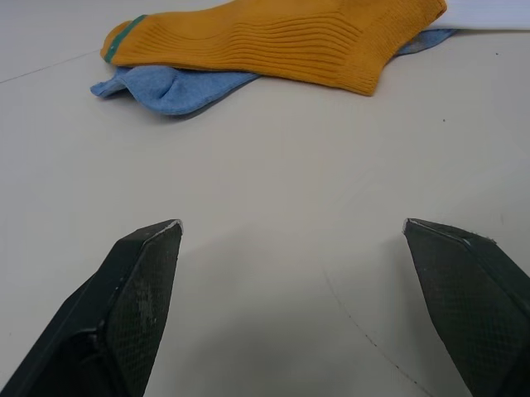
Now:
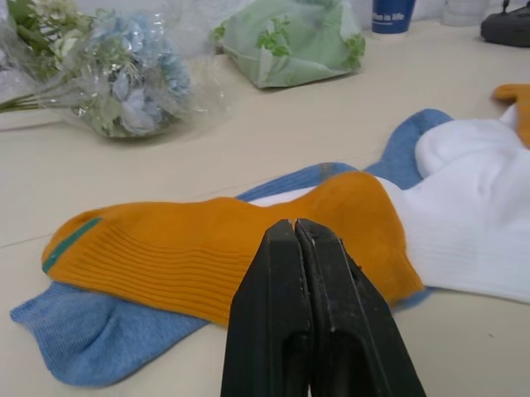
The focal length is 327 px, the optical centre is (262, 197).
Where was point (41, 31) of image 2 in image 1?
out of view
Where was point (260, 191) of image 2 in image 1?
out of view
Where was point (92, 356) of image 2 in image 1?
[168, 98]
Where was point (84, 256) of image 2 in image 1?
[139, 44]
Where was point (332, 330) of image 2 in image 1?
on the gripper
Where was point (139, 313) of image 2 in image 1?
[197, 77]
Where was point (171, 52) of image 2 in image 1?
out of view
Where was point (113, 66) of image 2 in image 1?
out of view
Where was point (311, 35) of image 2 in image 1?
out of view
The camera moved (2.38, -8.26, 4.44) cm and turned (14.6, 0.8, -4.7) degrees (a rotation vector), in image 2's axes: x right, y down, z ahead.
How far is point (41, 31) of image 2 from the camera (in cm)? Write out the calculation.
Match in image 1: out of view, so can't triangulate
Estimated depth ~ 35.3 cm
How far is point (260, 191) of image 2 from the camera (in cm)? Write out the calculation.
Match in image 1: out of view, so can't triangulate
Estimated depth ~ 23.0 cm
